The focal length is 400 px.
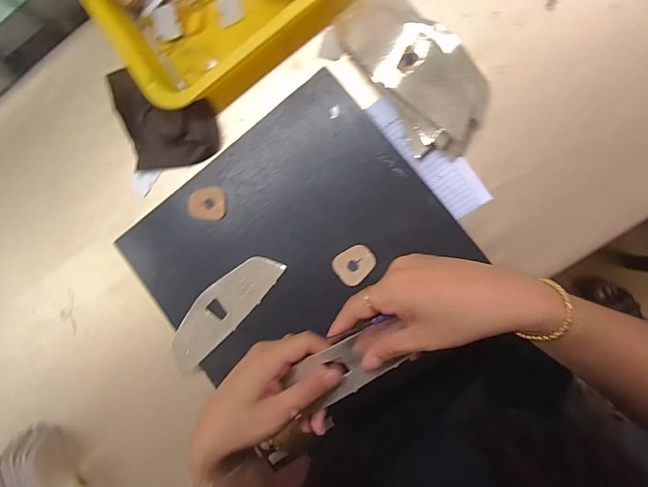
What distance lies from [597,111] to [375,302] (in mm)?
306

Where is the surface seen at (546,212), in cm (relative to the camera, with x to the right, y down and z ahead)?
(22.3, -3.1, 40.4)

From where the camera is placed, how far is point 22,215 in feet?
1.781

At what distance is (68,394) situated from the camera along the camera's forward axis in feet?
1.605

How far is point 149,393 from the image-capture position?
1.575 feet

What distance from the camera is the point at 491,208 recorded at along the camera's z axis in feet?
1.355

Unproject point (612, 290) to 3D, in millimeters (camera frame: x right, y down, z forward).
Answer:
(713, 117, 996)

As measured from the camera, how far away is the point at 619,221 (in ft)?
1.272

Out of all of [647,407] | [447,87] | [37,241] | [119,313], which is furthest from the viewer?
[37,241]

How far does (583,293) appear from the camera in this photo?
1.007m

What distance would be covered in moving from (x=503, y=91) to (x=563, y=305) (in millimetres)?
243

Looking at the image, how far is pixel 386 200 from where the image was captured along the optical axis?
15.89 inches

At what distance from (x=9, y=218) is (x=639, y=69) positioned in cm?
75.8

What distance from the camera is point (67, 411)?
48.8 cm

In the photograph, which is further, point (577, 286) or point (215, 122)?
point (577, 286)

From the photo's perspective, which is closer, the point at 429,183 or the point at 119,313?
the point at 429,183

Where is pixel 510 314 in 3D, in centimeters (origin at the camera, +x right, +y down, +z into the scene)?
(12.2, 4.6, 26.4)

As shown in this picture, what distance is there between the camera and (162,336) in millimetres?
472

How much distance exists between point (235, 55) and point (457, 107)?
22.4 cm

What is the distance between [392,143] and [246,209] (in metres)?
0.167

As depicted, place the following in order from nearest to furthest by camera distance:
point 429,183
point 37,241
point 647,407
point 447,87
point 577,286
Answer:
point 647,407, point 447,87, point 429,183, point 37,241, point 577,286
